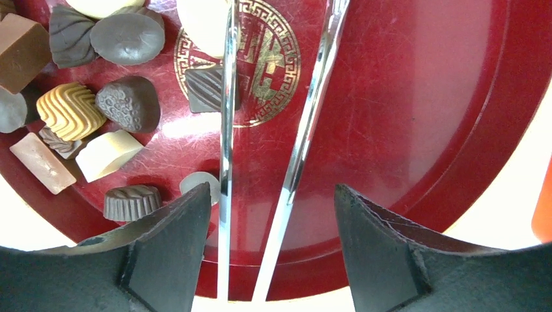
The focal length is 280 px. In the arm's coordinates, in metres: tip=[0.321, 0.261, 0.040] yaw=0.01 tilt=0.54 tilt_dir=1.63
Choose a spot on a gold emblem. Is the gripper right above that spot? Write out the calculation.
Gold emblem: pixel (269, 55)
Where the gripper would land: (273, 168)
Offset right in the image ≈ -0.001 m
Offset up in the image ≈ 0.066 m
Image right, in the arm's axes = (cos(yaw), sin(yaw)) = (cos(0.01), sin(0.01)) = (1.000, 0.010)
Image up, in the arm's axes = (-sin(yaw), cos(yaw)) = (-0.010, 1.000)
Move = offset right * image right + offset up * image up = -0.001 * (1.000, 0.010) + 0.066 * (-0.010, 1.000) = (-0.002, 0.066) m
Goal = tip + move = (0.321, 0.261) + (-0.002, 0.066) = (0.319, 0.327) m
Length of the move = sqrt((-0.002)^2 + 0.066^2) = 0.066 m
Lined up (within 0.02 m)? 0.066 >= 0.02, so no
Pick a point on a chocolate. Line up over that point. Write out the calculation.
Chocolate: pixel (127, 101)
Where the gripper would land: (273, 168)
Offset right in the image ≈ -0.078 m
Offset up in the image ≈ 0.044 m
Image right, in the arm's axes = (cos(yaw), sin(yaw)) = (cos(0.01), sin(0.01)) = (1.000, 0.010)
Image up, in the arm's axes = (-sin(yaw), cos(yaw)) = (-0.010, 1.000)
Move = offset right * image right + offset up * image up = -0.078 * (1.000, 0.010) + 0.044 * (-0.010, 1.000) = (-0.078, 0.043) m
Goal = tip + move = (0.321, 0.261) + (-0.078, 0.043) = (0.243, 0.304) m
Length of the move = sqrt((-0.078)^2 + 0.043^2) = 0.089 m
Lined up to begin with (within 0.02 m)? 0.089 >= 0.02, so no
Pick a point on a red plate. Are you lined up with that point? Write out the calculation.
Red plate: pixel (441, 76)
Where the gripper would land: (273, 168)
Offset right in the image ≈ 0.093 m
Offset up in the image ≈ 0.056 m
Image right, in the arm's axes = (cos(yaw), sin(yaw)) = (cos(0.01), sin(0.01)) = (1.000, 0.010)
Image up, in the arm's axes = (-sin(yaw), cos(yaw)) = (-0.010, 1.000)
Move = offset right * image right + offset up * image up = 0.093 * (1.000, 0.010) + 0.056 * (-0.010, 1.000) = (0.092, 0.057) m
Goal = tip + move = (0.321, 0.261) + (0.092, 0.057) = (0.413, 0.318) m
Length of the move = sqrt(0.092^2 + 0.057^2) = 0.108 m
Lined up (within 0.02 m)? 0.108 >= 0.02, so no
